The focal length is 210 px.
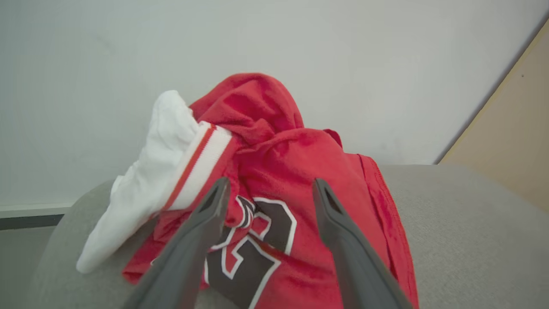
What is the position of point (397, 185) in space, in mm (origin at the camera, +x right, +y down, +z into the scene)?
(197, 22, 331)

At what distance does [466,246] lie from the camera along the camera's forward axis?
24.1cm

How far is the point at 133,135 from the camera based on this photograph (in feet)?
1.423

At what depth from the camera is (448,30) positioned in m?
0.536

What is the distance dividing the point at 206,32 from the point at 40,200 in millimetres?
510

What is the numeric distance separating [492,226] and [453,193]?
0.238 feet

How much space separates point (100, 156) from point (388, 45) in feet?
2.356

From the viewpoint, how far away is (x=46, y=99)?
1.113 feet

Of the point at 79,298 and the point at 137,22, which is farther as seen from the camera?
the point at 137,22

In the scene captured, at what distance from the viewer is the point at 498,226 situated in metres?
0.293

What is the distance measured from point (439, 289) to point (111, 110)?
55.3 centimetres

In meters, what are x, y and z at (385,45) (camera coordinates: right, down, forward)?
(0.278, -0.313, 0.508)

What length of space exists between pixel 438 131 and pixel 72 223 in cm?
110.0

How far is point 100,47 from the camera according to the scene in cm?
32.8

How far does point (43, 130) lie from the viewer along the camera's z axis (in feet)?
1.197

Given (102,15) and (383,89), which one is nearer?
(102,15)

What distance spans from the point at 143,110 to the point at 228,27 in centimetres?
23.0

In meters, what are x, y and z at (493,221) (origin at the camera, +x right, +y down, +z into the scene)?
(0.335, 0.076, 0.301)

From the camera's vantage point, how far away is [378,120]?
2.179ft

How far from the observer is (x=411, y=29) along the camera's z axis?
50.2cm

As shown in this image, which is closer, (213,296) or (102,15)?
(213,296)

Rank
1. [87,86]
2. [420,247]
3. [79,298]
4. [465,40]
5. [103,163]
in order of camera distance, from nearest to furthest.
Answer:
[79,298]
[420,247]
[87,86]
[103,163]
[465,40]

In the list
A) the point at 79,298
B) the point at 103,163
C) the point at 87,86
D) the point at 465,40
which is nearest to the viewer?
the point at 79,298
